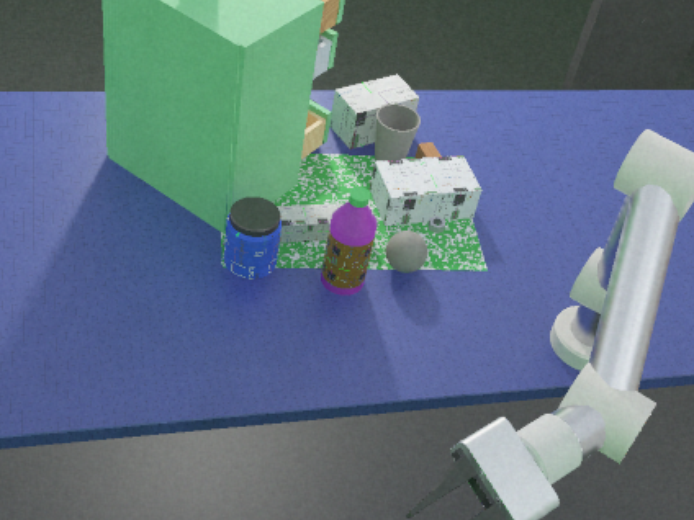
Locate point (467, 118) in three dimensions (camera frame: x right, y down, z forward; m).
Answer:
(0.230, -0.271, 1.932)

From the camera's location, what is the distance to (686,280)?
1.703 meters

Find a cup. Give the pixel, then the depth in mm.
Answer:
[395, 131], 1722 mm

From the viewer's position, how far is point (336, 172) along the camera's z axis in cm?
176.4

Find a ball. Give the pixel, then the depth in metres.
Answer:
[406,251], 1.569 metres

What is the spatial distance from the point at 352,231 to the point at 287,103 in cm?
23.3

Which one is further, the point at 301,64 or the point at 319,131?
the point at 319,131

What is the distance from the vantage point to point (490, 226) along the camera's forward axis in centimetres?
172.6

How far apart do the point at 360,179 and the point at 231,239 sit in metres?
0.336

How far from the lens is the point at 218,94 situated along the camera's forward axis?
56.96 inches

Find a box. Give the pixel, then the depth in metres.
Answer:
(424, 190), 1.665 metres

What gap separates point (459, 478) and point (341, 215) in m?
0.496

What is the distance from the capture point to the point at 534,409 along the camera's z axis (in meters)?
2.516

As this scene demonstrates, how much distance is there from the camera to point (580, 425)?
115.9 cm

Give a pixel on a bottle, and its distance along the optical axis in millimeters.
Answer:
[349, 244], 1485 millimeters

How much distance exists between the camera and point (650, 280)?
3.985 feet

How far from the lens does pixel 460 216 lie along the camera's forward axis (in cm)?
172.1

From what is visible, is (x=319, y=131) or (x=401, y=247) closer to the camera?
(x=401, y=247)

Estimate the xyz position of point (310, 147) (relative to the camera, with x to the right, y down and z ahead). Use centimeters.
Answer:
(-6.4, -19.4, 175.4)

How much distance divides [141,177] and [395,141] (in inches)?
16.95
